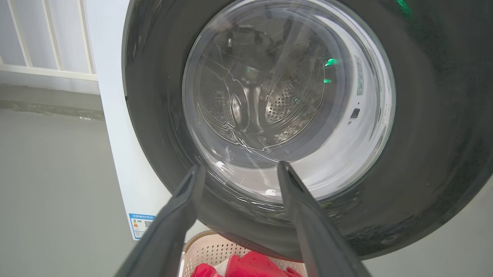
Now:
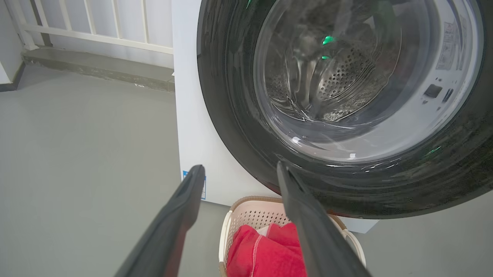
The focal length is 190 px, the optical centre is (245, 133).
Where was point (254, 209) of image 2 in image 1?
[211, 243]
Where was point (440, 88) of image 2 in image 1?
[361, 110]
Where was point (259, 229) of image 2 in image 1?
[219, 264]
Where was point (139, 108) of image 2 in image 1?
[84, 144]
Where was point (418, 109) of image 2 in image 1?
[346, 130]
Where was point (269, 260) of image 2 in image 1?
out of view
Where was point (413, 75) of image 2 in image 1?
[336, 102]
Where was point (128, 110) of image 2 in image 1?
[71, 147]
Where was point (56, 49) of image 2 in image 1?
out of view
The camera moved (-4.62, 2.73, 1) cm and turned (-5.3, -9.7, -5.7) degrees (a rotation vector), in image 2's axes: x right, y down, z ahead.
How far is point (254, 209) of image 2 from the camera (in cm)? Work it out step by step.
Match in image 1: (211, 243)
Lens distortion: small
With the camera's turn undone = (211, 243) rotated by (5.3, 9.7, 5.7) degrees = (235, 217)
Shift in x = 235 − 254 = -19 px
Pixels from centre = 235 − 245 = -10 px
Depth = (focal length × move right − pixels from centre × move ahead) / shift = (190 × (-4.62) − (-10) × 1) / (-19) = (-877.8 − (-10)) / (-19) = -867.8 / (-19) = 45.7 cm
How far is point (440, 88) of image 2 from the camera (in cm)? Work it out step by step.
Match in image 1: (361, 110)
Lens distortion: too large to triangulate
Estimated depth ≈ 32.2 cm
